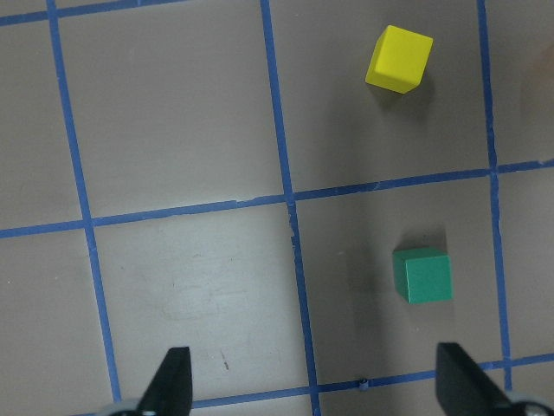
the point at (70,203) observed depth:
488 mm
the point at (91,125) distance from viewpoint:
476 mm
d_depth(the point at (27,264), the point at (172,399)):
384 mm
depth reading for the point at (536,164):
481 mm
